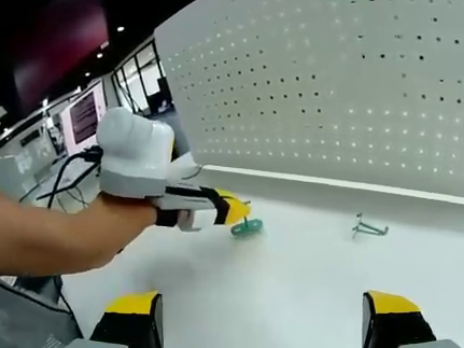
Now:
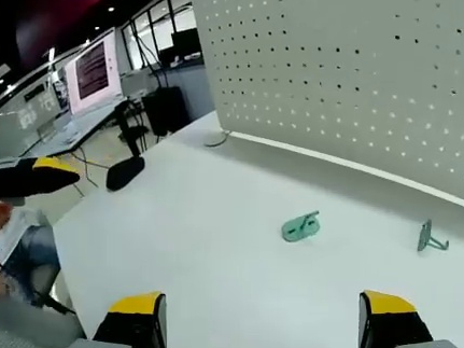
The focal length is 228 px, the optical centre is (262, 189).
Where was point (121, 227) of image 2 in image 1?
hidden
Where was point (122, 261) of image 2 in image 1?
[111, 269]
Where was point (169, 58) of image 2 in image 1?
[157, 103]
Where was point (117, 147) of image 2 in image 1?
hidden
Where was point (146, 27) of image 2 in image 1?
[134, 73]
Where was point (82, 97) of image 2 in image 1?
[77, 142]
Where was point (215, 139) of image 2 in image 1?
[189, 172]
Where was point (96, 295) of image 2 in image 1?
[89, 296]
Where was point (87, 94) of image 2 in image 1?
[82, 139]
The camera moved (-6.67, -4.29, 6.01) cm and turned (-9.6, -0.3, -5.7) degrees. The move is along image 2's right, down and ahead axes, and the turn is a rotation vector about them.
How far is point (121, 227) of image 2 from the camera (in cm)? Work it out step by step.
Same point in image 1: hidden, so can't triangulate
Estimated depth ~ 30.5 cm
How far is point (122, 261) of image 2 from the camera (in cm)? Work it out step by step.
Same point in image 1: (111, 269)
Lens distortion: too large to triangulate
Estimated depth ~ 25.5 cm
